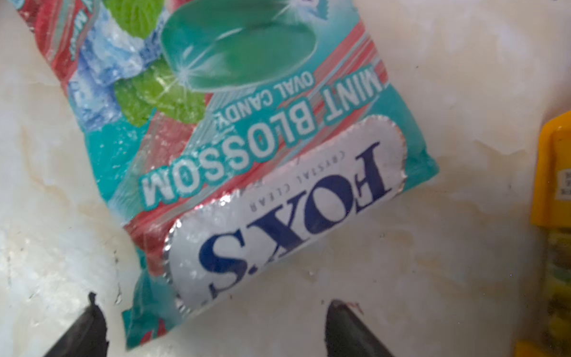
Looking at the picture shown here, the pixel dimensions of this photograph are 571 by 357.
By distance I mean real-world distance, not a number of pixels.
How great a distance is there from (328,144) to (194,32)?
53 millimetres

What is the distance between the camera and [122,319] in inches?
4.90

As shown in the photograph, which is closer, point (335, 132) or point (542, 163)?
point (335, 132)

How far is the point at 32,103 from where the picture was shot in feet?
0.363

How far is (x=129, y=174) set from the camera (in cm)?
8.8

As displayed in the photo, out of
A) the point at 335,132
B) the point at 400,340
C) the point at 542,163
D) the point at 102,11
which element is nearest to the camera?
the point at 102,11

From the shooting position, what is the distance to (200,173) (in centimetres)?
9.1

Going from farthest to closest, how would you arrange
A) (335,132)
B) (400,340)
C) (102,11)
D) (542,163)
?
(542,163)
(400,340)
(335,132)
(102,11)

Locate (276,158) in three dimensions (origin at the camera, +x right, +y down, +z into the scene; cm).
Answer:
(-0.3, -0.6, 9.9)

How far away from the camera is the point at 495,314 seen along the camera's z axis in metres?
0.180

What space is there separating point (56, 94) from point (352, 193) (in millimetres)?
120

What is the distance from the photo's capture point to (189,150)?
0.090m

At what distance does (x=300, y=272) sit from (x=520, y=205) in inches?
4.40

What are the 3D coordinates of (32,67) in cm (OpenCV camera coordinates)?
(-10.4, -4.2, 11.0)

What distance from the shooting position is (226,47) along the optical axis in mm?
92

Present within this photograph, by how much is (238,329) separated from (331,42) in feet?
0.367

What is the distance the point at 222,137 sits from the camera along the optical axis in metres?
0.093

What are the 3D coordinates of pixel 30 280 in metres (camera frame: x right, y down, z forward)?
(-0.100, 0.038, 0.113)

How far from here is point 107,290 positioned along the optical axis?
4.85 inches

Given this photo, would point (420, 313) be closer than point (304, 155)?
No

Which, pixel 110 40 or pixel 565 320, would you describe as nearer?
pixel 110 40

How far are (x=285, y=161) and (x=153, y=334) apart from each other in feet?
0.213

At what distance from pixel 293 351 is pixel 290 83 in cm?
10.6
